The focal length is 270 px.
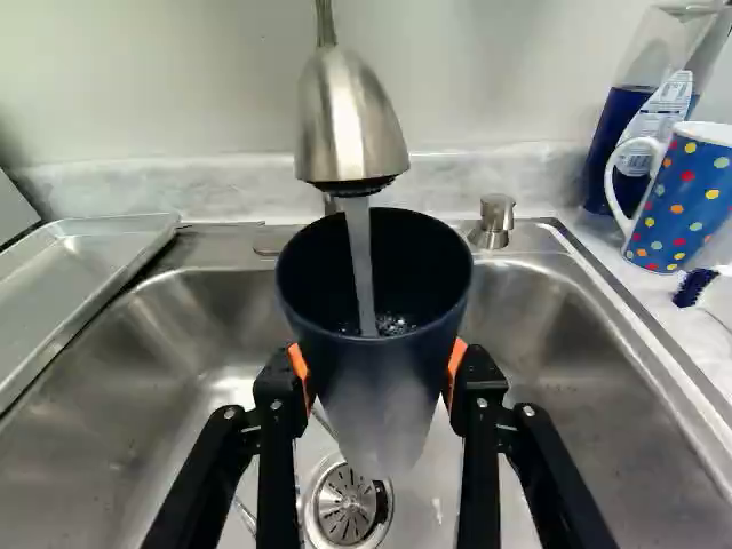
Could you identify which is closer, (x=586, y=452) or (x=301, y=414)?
(x=301, y=414)

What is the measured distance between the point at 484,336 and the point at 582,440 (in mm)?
162

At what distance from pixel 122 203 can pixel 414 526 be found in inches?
24.55

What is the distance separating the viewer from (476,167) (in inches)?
15.54

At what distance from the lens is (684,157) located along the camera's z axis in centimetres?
24.5

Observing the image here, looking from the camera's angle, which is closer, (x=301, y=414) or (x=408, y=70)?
(x=301, y=414)

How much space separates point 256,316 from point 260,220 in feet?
0.515

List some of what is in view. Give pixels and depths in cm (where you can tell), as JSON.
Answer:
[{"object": "sink", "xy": [172, 333], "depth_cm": 38.4}, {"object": "drain", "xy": [347, 503], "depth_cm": 34.5}, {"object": "mug", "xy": [693, 199]}, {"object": "tap", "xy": [351, 120], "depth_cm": 10.9}]

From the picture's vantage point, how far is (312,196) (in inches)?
16.66

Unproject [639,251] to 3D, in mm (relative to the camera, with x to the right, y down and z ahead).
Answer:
(305, -38, 312)

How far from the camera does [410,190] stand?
41.6 centimetres

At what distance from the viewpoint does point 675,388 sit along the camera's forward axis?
20.8 centimetres

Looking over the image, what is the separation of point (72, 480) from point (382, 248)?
1.255 ft

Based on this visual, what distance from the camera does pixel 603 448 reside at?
252mm

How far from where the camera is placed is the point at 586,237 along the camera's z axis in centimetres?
37.1

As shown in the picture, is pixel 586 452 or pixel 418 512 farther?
pixel 418 512

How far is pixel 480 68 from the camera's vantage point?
341 millimetres

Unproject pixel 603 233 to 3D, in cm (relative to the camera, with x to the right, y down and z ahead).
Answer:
(31.2, -6.9, 37.4)
